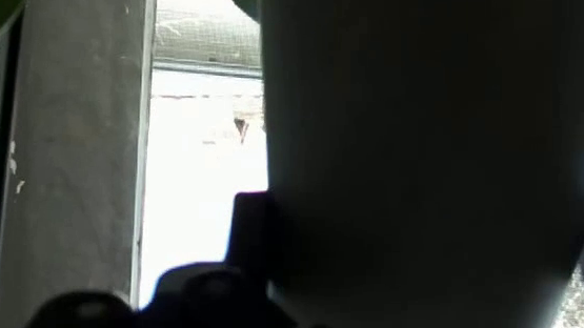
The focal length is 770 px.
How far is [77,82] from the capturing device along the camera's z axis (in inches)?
10.66

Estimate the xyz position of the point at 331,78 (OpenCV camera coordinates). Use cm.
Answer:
(0.6, -1.3, 12.0)

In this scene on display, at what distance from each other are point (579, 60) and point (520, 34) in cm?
1.0

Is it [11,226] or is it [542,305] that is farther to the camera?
[11,226]

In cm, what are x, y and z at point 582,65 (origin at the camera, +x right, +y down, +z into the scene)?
(4.2, -1.4, 11.2)

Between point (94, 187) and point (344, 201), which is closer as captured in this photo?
point (344, 201)

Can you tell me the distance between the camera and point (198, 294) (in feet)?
0.385

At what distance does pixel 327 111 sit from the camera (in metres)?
0.123

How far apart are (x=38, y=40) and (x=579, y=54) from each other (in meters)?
0.204

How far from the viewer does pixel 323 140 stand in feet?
0.414

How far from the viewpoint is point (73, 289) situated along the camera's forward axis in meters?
0.291

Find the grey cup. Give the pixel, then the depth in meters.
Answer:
(451, 12), 0.107 meters

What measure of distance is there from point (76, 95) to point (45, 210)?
0.145 feet

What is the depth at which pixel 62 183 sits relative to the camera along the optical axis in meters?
0.278

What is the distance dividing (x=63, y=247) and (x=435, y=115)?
0.203m

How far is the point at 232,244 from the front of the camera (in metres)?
0.134

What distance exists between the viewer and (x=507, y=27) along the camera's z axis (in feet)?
0.352

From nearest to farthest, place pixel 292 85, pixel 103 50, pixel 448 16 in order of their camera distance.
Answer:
pixel 448 16 → pixel 292 85 → pixel 103 50
